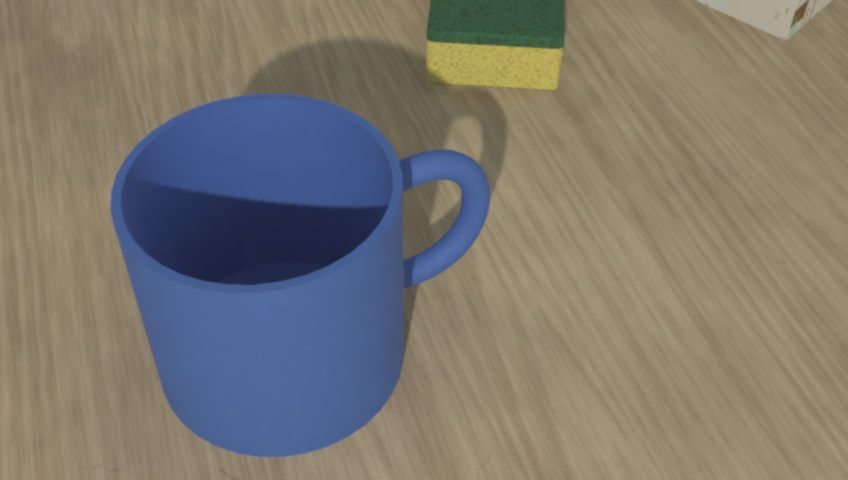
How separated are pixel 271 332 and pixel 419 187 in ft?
0.491

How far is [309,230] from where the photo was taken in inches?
14.73

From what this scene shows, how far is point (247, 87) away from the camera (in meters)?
0.468

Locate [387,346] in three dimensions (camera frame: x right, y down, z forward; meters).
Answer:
(-0.012, 0.034, 0.328)

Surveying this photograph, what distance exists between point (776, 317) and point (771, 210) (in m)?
0.058

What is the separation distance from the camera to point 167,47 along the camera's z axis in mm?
488

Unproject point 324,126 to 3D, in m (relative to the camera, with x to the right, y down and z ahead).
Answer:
(-0.033, -0.037, 0.335)

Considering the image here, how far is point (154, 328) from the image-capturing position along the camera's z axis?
0.306 meters

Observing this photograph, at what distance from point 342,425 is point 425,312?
6.2cm

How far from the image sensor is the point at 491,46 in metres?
0.453

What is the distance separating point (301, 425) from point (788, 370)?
0.564 feet

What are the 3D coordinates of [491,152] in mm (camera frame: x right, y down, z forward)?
(29, -38, 438)

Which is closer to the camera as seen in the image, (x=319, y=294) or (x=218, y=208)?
(x=319, y=294)

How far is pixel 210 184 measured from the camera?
1.143 feet

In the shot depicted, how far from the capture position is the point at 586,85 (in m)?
0.471

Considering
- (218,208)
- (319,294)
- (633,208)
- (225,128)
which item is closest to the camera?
(319,294)

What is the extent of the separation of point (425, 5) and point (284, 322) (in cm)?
27.3

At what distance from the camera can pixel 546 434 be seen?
0.340m

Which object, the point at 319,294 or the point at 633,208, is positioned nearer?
the point at 319,294

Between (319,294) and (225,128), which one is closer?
(319,294)

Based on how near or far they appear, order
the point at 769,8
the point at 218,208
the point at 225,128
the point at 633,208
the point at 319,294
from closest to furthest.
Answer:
the point at 319,294, the point at 225,128, the point at 218,208, the point at 633,208, the point at 769,8

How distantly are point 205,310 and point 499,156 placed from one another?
0.189 meters

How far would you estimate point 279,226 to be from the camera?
1.226 feet
